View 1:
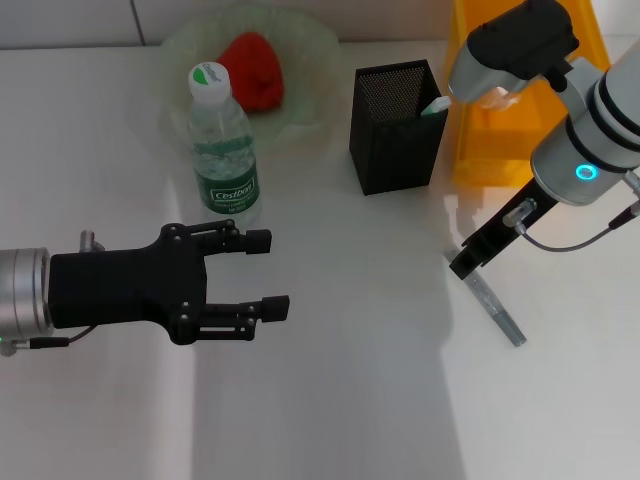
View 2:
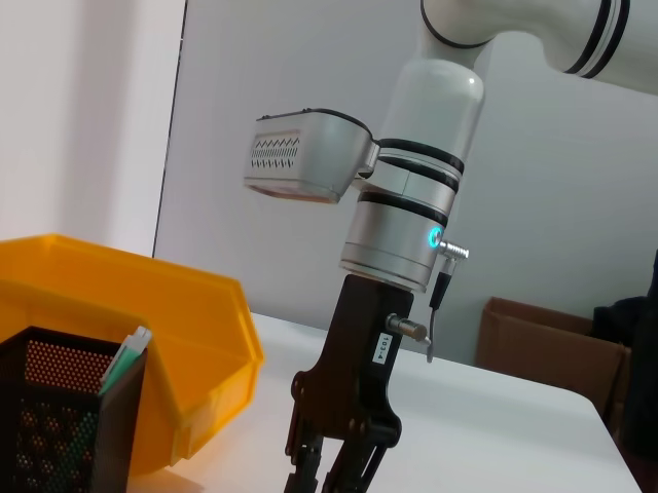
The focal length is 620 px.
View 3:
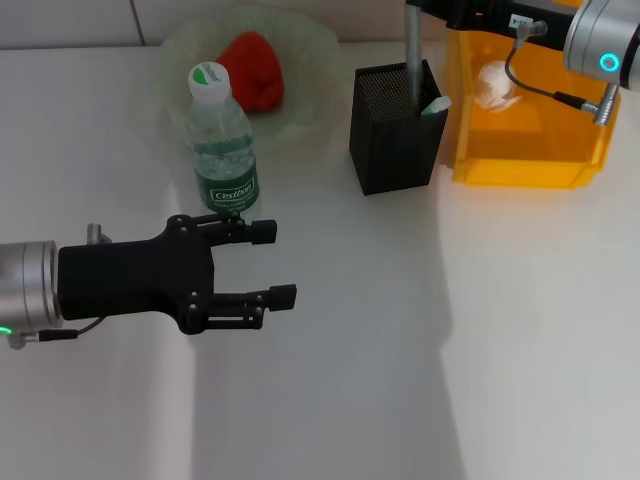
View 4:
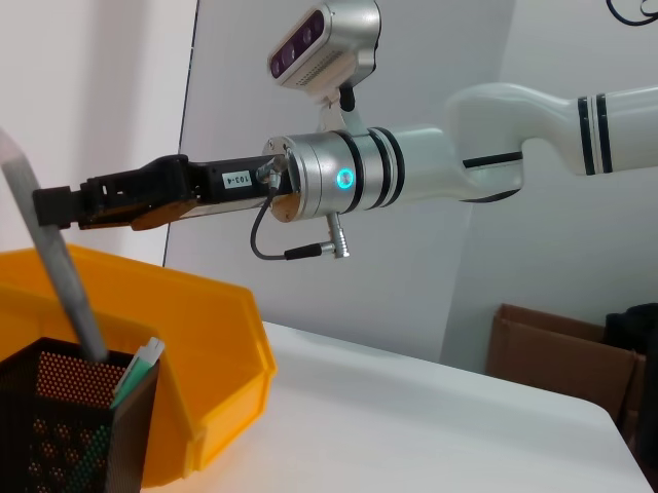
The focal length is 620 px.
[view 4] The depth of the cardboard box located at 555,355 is 267.5 centimeters.
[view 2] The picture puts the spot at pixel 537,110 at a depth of 259.9 centimeters.
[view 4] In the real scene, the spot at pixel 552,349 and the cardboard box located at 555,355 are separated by 2.8 centimeters, point to point.
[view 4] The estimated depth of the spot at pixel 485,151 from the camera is 43.7 centimeters.
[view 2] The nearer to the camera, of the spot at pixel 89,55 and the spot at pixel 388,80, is the spot at pixel 89,55.
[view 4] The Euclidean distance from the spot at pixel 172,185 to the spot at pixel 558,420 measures 52.4 centimeters.
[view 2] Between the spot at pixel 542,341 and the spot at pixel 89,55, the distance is 244.0 centimeters.
